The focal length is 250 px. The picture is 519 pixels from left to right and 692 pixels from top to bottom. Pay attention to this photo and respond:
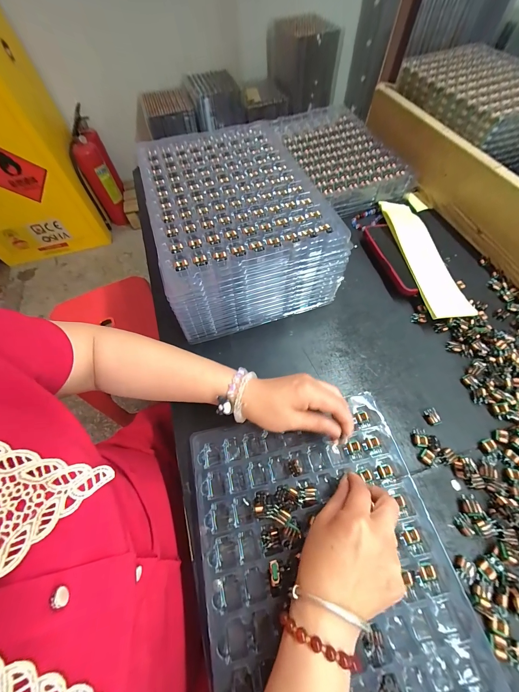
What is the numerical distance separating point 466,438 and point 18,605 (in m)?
0.43

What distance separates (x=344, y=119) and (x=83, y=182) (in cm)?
155.5

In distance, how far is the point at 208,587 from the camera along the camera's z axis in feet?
0.81

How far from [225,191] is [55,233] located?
1640 mm

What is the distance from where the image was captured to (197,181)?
385 mm

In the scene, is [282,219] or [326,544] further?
[282,219]

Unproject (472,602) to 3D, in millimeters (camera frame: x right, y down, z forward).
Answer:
(201, 242, 239)

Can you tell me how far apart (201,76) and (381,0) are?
0.97 meters

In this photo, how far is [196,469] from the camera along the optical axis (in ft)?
1.00

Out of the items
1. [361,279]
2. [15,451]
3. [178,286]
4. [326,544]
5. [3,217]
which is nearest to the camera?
[15,451]

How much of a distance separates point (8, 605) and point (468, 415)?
45.8 cm

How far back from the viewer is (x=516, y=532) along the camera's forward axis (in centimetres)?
26.3

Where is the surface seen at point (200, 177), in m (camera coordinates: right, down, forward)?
(-0.091, -0.262, 0.393)

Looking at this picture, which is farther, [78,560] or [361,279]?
[361,279]

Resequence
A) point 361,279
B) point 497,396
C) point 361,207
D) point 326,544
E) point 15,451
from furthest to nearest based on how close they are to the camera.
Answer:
1. point 361,207
2. point 361,279
3. point 497,396
4. point 326,544
5. point 15,451

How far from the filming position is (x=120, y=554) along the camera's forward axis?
0.613 ft

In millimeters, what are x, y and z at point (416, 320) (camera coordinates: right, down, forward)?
(247, -41, 398)

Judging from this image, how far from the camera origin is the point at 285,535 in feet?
0.85

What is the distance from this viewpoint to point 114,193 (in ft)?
5.20

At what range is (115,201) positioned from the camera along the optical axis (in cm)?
157.3

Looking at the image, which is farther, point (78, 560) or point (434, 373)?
point (434, 373)

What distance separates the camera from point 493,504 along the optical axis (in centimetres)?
27.9

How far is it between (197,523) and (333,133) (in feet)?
2.62
